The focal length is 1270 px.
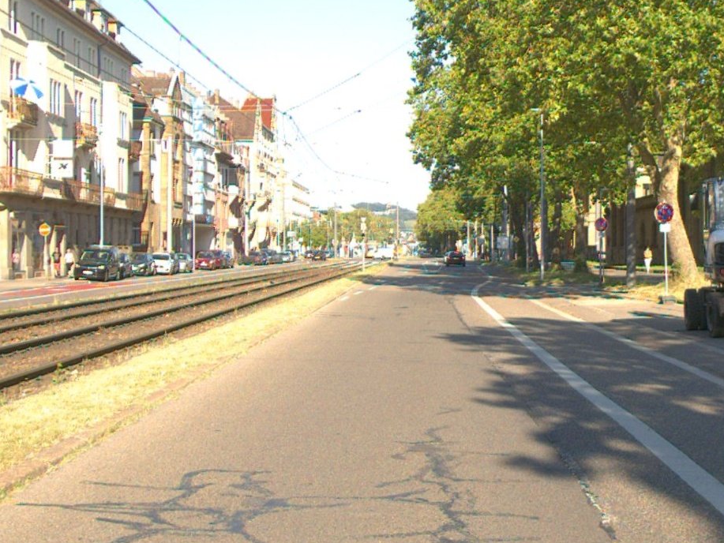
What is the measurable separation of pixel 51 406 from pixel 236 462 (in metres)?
3.44

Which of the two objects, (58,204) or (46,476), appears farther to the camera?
(58,204)

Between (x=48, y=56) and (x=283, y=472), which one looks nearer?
(x=283, y=472)

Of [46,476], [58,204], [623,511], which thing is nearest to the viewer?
[623,511]

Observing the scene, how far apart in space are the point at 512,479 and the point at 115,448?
3.11 meters

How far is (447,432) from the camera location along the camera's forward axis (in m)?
10.9

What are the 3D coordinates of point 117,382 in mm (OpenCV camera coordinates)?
(-2673, 1155, 14185)

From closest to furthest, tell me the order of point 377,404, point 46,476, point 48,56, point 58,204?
point 46,476, point 377,404, point 48,56, point 58,204

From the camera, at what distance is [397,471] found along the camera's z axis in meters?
9.05

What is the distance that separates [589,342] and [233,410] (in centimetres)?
1187

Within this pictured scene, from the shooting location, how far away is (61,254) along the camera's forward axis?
7644cm

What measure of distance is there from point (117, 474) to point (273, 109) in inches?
1779

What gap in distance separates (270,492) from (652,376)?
363 inches

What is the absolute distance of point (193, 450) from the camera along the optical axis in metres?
9.77

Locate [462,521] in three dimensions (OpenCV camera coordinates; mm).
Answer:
(580, 1370, 7352)

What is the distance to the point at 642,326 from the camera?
26.9 meters

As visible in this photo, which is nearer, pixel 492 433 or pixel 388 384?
pixel 492 433

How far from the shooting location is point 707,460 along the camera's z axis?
31.4ft

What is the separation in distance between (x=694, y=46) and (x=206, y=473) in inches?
1069

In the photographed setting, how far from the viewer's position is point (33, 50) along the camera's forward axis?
73218mm

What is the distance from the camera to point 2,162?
226 feet

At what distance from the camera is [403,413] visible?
1197cm

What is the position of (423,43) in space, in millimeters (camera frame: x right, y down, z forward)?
(2102, -7462, 43527)
